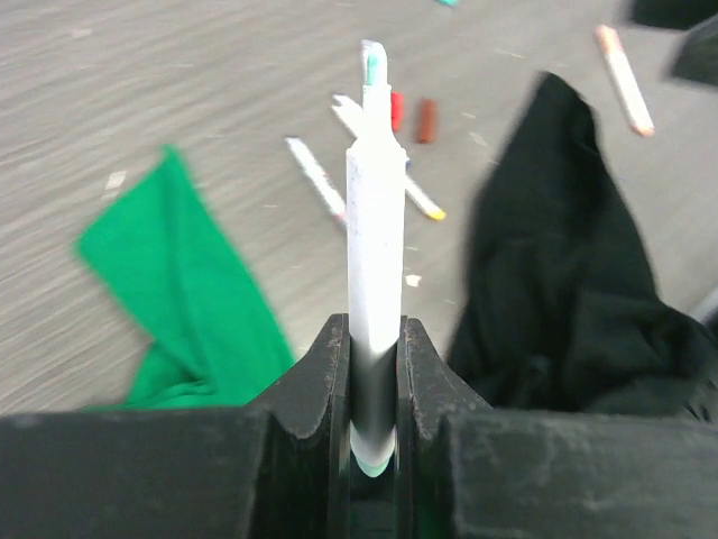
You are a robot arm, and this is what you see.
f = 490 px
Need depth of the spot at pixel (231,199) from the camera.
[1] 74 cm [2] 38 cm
2
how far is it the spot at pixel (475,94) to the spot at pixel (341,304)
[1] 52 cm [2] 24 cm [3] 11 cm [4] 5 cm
2
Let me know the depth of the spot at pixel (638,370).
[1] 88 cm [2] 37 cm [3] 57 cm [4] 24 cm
2
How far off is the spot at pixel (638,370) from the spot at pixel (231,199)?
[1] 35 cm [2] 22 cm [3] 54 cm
1
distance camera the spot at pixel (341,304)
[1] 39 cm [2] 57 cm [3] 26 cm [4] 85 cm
1
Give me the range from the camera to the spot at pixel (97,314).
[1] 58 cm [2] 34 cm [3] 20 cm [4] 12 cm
2
